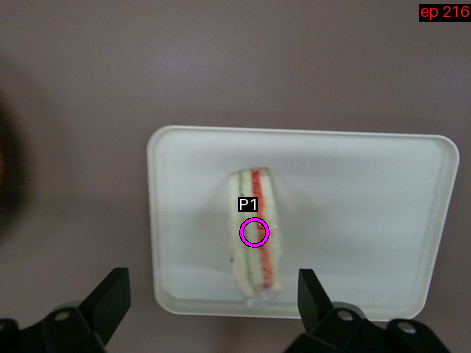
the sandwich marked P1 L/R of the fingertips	Right
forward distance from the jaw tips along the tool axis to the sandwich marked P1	15.1 centimetres
